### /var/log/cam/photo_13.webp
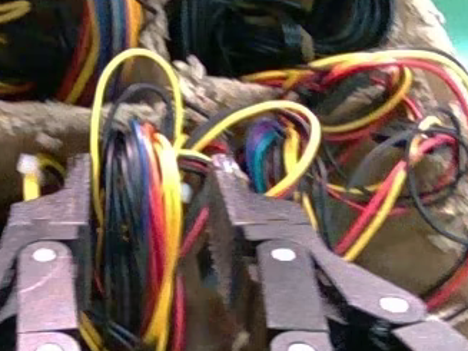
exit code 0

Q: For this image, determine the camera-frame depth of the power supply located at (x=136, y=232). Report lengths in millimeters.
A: 161
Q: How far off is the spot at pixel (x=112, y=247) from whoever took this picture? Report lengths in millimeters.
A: 164
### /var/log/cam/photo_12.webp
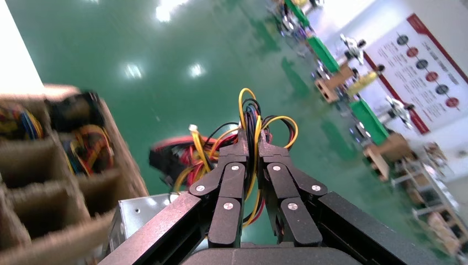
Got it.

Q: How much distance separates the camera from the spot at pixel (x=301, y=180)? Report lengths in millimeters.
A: 105
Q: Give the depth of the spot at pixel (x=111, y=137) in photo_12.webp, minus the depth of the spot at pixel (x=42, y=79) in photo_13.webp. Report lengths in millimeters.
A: 264
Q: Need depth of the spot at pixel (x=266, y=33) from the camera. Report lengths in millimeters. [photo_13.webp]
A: 250
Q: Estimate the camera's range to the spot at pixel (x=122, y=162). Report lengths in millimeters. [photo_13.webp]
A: 163
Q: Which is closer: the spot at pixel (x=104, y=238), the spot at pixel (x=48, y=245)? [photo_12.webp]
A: spot at pixel (x=48, y=245)
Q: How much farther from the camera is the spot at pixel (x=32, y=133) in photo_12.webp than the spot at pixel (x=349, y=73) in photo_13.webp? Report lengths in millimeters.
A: 189
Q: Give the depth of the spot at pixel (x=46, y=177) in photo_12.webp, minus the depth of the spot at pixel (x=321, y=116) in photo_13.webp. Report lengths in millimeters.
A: 226
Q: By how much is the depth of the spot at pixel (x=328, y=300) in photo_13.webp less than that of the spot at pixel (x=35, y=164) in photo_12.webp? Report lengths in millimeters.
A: 329
